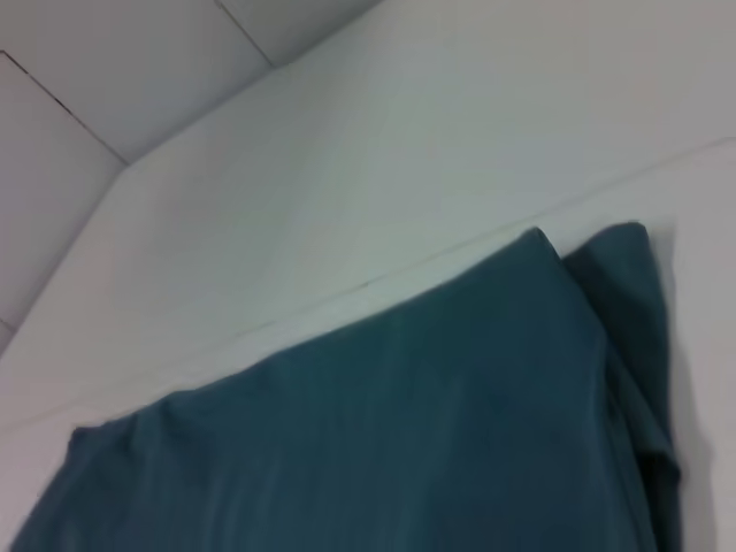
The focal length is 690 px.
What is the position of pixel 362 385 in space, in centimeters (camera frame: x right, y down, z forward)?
(-0.8, 6.7, 43.9)

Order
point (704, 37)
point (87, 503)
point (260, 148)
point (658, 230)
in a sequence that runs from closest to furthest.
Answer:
point (658, 230) → point (704, 37) → point (87, 503) → point (260, 148)

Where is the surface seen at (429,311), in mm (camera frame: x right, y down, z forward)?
(35, 20, 449)

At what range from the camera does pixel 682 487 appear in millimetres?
278

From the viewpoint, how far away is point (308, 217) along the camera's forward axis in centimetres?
66.2

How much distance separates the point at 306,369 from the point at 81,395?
35.8cm

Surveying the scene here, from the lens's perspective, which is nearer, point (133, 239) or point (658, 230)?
point (658, 230)

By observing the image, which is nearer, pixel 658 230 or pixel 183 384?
pixel 658 230

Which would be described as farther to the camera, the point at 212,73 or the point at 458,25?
the point at 212,73

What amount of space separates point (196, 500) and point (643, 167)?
0.359 m

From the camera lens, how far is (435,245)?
49.9cm

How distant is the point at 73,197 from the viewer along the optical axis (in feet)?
3.962

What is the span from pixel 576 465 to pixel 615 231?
0.130 meters

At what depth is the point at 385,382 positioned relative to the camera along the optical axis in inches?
16.75

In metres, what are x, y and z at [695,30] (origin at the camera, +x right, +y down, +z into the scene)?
(0.214, -0.167, 0.471)

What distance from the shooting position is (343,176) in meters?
0.673

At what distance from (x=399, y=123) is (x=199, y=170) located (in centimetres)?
41.6

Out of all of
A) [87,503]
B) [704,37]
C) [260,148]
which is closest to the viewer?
[704,37]

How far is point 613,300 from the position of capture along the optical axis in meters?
0.349

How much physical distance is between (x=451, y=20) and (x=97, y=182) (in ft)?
2.512

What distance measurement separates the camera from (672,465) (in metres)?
0.277

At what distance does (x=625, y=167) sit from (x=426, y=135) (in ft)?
0.758

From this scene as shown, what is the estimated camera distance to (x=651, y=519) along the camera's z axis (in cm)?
27.3
